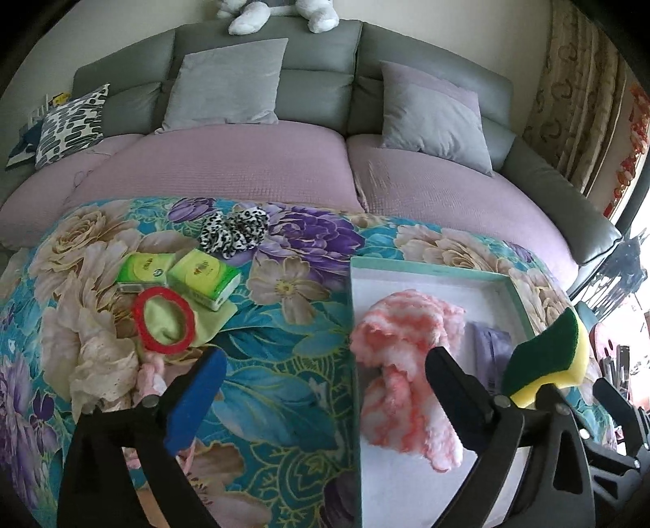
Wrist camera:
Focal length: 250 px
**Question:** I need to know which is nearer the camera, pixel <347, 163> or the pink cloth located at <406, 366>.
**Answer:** the pink cloth located at <406, 366>

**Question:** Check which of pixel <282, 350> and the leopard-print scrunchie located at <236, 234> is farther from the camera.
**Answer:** the leopard-print scrunchie located at <236, 234>

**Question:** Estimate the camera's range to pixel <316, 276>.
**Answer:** 27.4 centimeters

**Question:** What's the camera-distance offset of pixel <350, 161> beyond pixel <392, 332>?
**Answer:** 44.6 centimeters

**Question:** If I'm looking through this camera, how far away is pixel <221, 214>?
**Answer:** 32.2 centimeters

